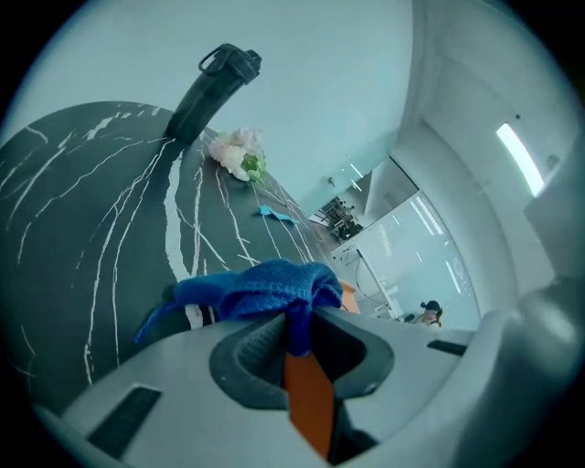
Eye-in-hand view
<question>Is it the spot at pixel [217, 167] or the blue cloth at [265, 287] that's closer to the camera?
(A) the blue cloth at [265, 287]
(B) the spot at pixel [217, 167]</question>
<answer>(A) the blue cloth at [265, 287]</answer>
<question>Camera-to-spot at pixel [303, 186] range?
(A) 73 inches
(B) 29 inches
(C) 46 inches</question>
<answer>(A) 73 inches</answer>
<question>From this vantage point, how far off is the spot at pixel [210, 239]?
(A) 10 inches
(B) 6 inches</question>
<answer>(B) 6 inches</answer>
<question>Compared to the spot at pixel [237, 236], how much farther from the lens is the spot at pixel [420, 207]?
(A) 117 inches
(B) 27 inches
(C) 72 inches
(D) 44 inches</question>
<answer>(C) 72 inches</answer>
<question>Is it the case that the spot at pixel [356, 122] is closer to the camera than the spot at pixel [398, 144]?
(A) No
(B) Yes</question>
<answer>(B) Yes</answer>
